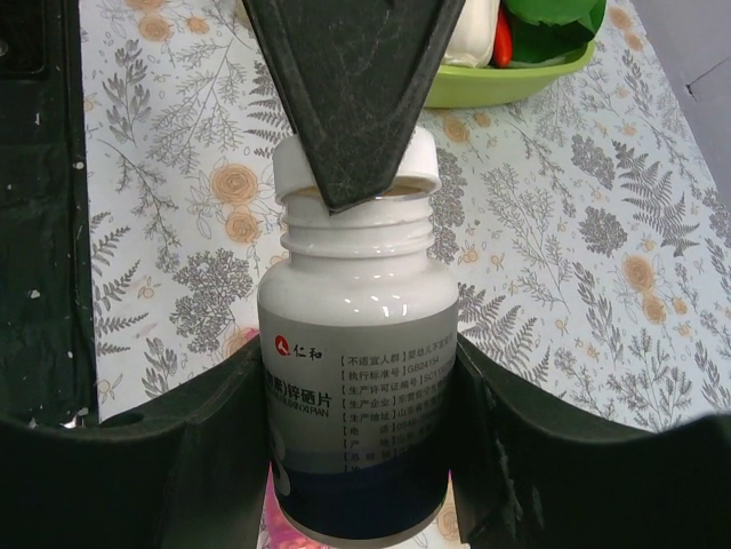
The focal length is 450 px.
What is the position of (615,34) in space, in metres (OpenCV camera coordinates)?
(0.341, -0.334, 0.607)

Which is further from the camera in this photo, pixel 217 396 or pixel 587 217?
pixel 587 217

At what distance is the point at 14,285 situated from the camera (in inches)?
12.64

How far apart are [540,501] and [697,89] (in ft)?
2.413

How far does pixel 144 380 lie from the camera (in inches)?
12.70

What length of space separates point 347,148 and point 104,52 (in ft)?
1.397

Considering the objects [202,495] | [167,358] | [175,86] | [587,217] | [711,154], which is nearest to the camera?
[202,495]

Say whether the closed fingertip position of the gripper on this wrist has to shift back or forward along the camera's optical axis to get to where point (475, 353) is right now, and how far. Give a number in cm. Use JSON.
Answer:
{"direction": "back", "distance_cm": 3.3}

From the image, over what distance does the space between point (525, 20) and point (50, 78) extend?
42.7 cm

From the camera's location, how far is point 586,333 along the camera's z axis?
439mm

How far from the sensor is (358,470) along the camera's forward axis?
10.0 centimetres

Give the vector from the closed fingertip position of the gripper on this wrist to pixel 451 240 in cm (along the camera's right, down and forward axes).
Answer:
(8.3, -5.6, 28.1)

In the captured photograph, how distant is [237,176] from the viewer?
391 mm

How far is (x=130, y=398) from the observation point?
12.46 inches

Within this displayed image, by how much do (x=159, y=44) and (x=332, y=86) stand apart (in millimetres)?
422

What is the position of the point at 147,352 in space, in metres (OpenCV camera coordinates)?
(-0.161, 0.054, 0.329)

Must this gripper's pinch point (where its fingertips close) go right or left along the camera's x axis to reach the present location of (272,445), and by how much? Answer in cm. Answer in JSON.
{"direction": "left", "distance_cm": 2.3}

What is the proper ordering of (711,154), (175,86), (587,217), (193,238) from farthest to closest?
(711,154) > (587,217) > (175,86) > (193,238)

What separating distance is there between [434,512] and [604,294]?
41.8cm

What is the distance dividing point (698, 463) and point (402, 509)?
0.081m

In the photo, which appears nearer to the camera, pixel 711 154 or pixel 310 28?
pixel 310 28

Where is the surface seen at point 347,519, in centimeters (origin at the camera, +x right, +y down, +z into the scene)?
(-0.4, 5.6, 10.4)

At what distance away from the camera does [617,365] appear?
0.437 meters

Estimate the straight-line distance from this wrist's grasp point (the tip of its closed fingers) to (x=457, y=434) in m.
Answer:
0.046

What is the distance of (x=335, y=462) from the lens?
0.100 m

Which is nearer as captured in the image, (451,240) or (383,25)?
(383,25)

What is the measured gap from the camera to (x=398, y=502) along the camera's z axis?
0.104 metres
